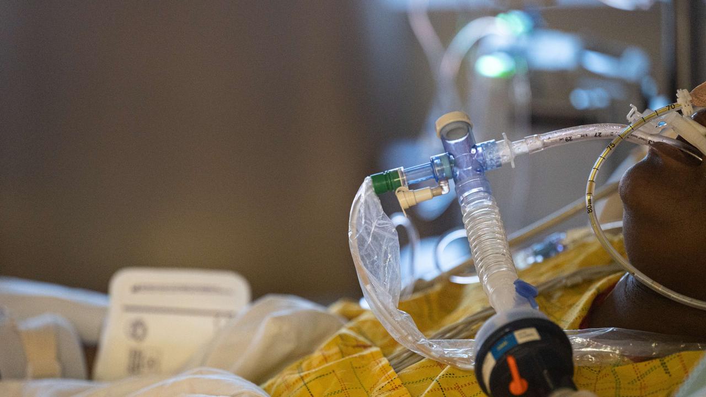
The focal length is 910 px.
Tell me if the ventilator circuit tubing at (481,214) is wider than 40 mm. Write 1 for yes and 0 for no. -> 0
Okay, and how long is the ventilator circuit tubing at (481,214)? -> At full length, the ventilator circuit tubing at (481,214) measures close to 120 mm.
